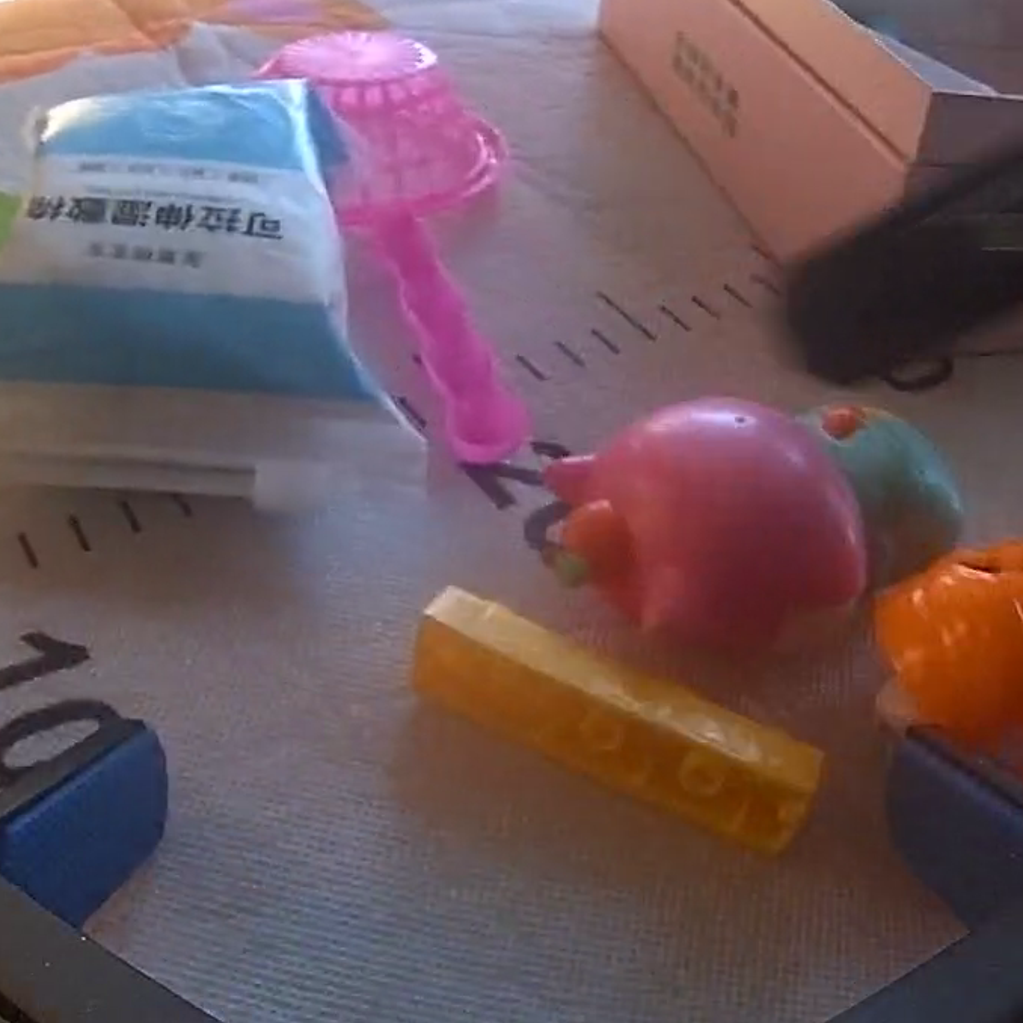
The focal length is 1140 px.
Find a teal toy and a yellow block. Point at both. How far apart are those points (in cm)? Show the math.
Teal toy: at (897, 476), depth ≈ 18.4 cm
Yellow block: at (617, 725), depth ≈ 15.9 cm
Difference in the image plane ≈ 6.1 cm
Depth difference = 18.4 − 15.9 = 2.5 cm
Distance = √(difference in the image plane² + depth difference²) = √(6.1² + 2.5²) = 6.6 cm
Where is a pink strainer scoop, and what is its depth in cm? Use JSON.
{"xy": [421, 204], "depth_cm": 27.5}
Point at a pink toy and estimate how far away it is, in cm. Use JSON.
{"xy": [723, 543], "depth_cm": 16.6}
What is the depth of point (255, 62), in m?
0.340
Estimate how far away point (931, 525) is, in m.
0.187
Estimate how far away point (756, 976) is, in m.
0.145
